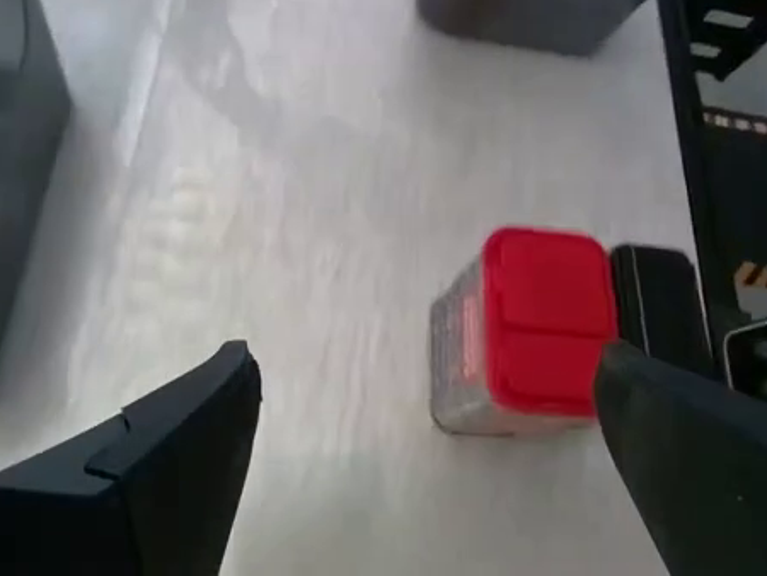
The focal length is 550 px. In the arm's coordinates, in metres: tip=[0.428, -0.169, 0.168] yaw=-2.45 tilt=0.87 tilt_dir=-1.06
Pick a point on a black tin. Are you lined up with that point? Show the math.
Black tin: pixel (657, 300)
Spot straight below the gripper: (327, 482)
Offset right in the picture: about 0.103 m
Offset up in the picture: about 0.049 m
Picture right, in the arm's axes = (cos(yaw), sin(yaw)) = (cos(-2.45), sin(-2.45)) = (-0.770, -0.638)
Picture up, in the arm's axes = (-sin(yaw), cos(yaw)) = (0.638, -0.770)
Move = offset right * picture right + offset up * picture up = 0.103 * (-0.770, -0.638) + 0.049 * (0.638, -0.770) = (-0.048, -0.103) m
Target = tip + move = (0.428, -0.169) + (-0.048, -0.103) = (0.380, -0.272) m
Distance to move = sqrt((-0.048)^2 + (-0.103)^2) = 0.114 m
Lined up (within 0.02 m)? 0.114 >= 0.02, so no
